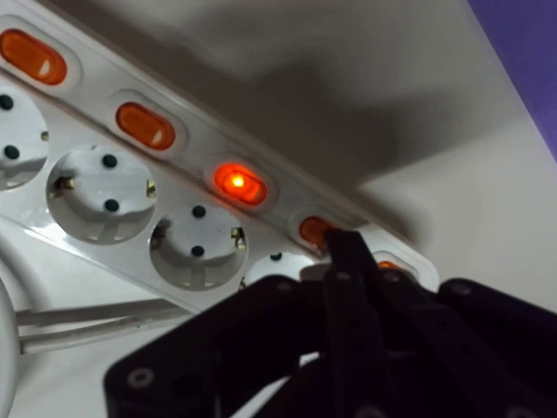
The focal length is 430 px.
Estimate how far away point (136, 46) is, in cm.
17.7
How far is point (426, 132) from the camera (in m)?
0.21
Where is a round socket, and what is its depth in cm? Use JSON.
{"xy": [101, 193], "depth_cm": 17.9}
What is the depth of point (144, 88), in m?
0.15
